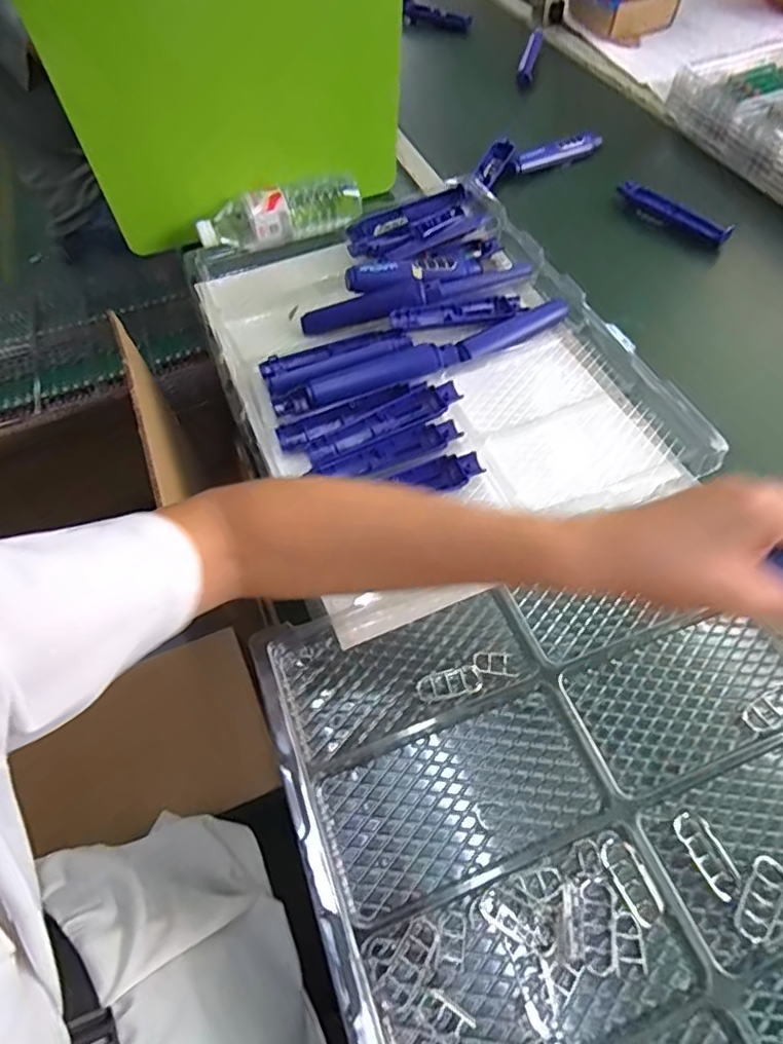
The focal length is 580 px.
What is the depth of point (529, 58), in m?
1.071
